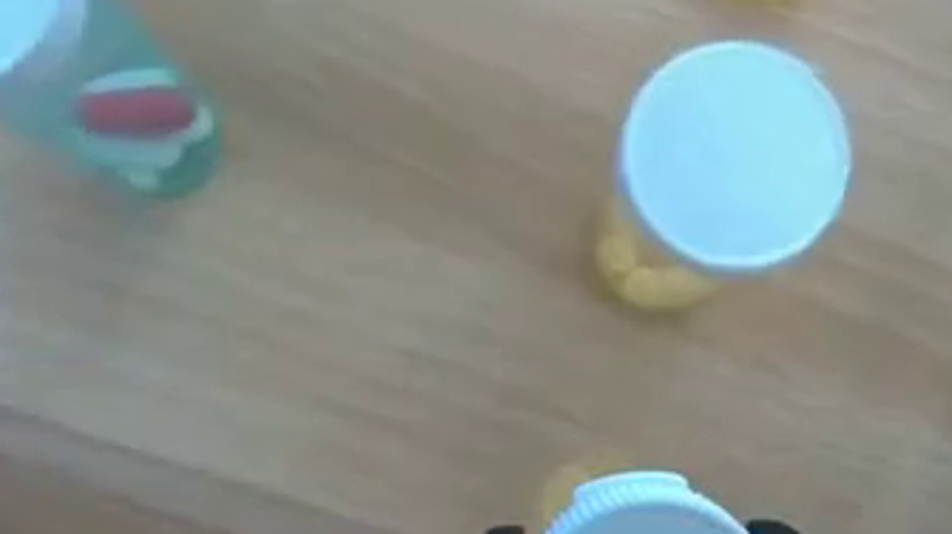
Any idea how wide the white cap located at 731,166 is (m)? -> 0.026 m, roughly.
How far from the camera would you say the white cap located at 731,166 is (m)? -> Looks like 0.104 m.
